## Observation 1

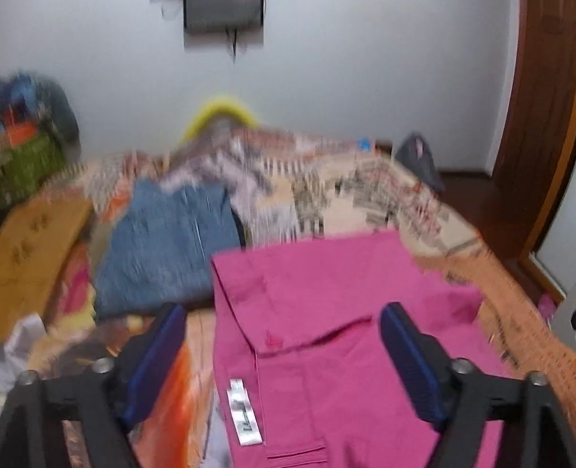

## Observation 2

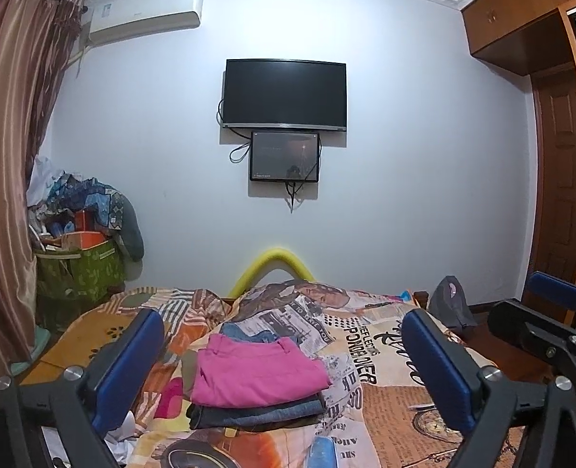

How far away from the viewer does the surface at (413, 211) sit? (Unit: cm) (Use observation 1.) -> The distance between the lens and the surface at (413, 211) is 55.6cm.
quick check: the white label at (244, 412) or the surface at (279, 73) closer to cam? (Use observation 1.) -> The white label at (244, 412) and the surface at (279, 73) differ in depth, and the closer of them is the white label at (244, 412).
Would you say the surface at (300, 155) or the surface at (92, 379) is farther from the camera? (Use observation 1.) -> Between the surface at (300, 155) and the surface at (92, 379), the greater distance from the camera belongs to the surface at (300, 155).
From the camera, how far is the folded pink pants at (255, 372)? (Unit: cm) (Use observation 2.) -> The estimated depth of the folded pink pants at (255, 372) from the camera is 51.8cm.
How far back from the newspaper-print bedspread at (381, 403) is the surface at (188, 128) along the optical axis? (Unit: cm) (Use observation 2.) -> From the camera, the surface at (188, 128) is more distant than the newspaper-print bedspread at (381, 403) by 115.1cm.
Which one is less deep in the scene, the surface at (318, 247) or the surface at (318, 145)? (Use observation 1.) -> Of the two, the surface at (318, 247) and the surface at (318, 145), the one nearest the camera is the surface at (318, 247).
